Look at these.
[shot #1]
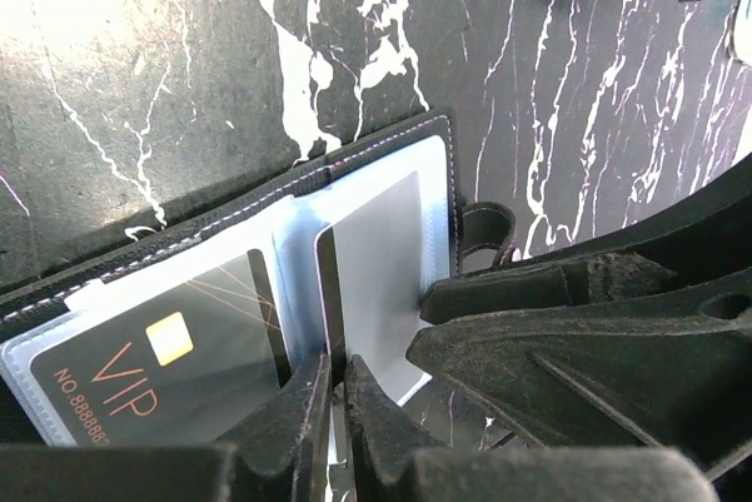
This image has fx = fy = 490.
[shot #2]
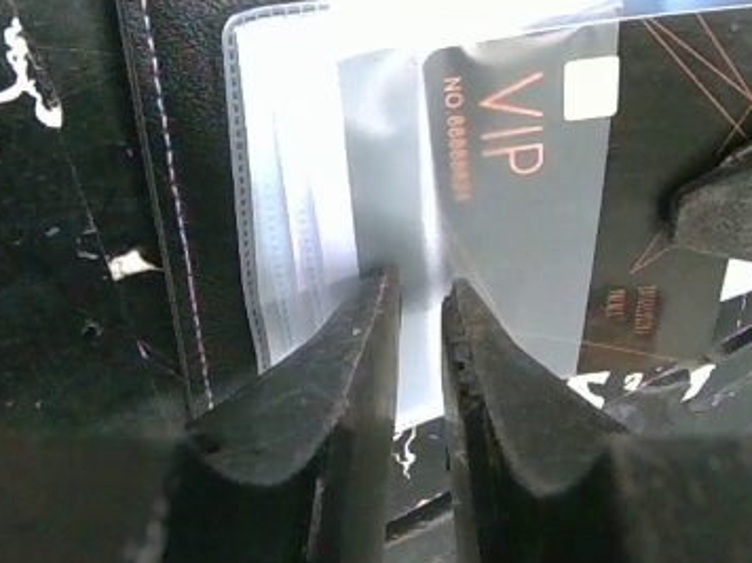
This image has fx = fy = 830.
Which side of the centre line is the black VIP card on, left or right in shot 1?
left
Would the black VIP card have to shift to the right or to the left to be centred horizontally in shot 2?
left
